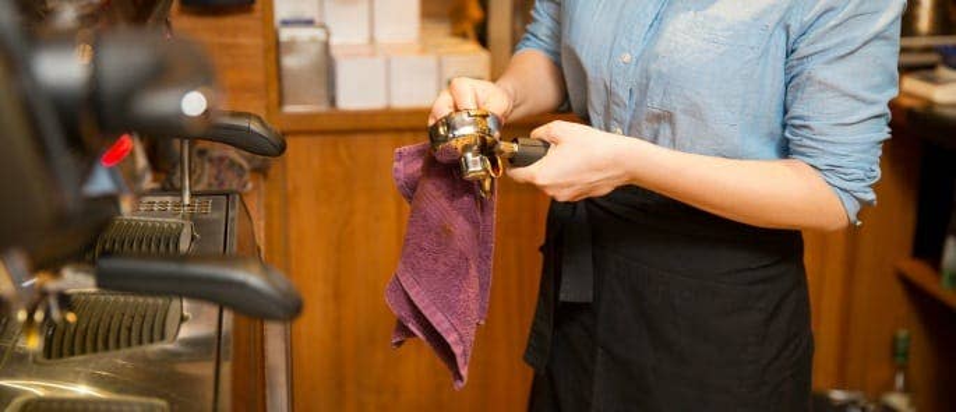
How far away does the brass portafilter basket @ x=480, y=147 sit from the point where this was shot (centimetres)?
189.0 centimetres
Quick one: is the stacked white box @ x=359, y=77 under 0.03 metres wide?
no
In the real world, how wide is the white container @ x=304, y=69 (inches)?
2.9 inches
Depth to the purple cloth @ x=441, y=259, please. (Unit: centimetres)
198.9 centimetres
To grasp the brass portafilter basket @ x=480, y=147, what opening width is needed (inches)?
3.0 inches
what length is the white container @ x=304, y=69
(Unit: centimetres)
12.8 centimetres
